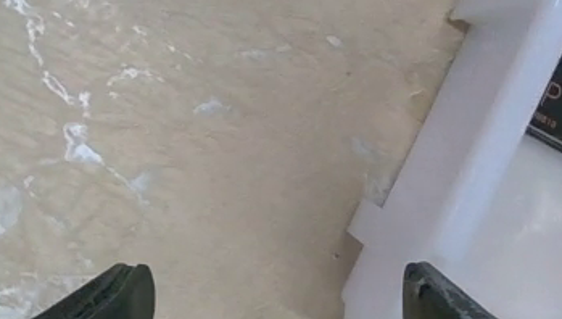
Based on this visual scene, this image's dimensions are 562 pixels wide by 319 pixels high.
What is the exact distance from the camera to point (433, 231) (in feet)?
0.630

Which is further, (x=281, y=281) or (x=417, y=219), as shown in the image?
(x=281, y=281)

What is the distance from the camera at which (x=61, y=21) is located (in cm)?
24.3

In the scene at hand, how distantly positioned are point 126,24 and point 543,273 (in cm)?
19.1

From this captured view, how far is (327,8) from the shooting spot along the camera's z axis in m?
0.257

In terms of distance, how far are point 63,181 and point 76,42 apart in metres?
0.049

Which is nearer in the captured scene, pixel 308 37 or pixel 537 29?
pixel 537 29

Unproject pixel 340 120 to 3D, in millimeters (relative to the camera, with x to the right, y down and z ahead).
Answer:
(23, -15, 261)

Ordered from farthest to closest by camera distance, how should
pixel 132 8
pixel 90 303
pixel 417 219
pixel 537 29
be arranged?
pixel 132 8 → pixel 417 219 → pixel 537 29 → pixel 90 303

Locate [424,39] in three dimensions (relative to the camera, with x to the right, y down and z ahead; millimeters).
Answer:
(55, -46, 263)

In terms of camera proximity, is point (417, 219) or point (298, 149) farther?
point (298, 149)

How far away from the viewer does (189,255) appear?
25.8 cm

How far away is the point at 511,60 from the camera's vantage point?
191 mm

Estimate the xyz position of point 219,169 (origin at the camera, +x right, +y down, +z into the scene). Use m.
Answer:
(-0.022, 0.004, 0.257)

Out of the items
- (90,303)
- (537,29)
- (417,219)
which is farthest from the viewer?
(417,219)

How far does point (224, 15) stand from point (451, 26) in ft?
0.286

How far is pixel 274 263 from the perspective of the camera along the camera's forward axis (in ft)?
0.864

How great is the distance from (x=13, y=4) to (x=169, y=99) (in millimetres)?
61

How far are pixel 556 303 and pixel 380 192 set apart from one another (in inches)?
3.59

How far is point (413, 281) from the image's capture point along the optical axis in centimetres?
13.5

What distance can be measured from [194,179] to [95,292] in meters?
0.135

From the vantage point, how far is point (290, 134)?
0.259 metres

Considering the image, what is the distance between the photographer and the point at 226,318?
263mm
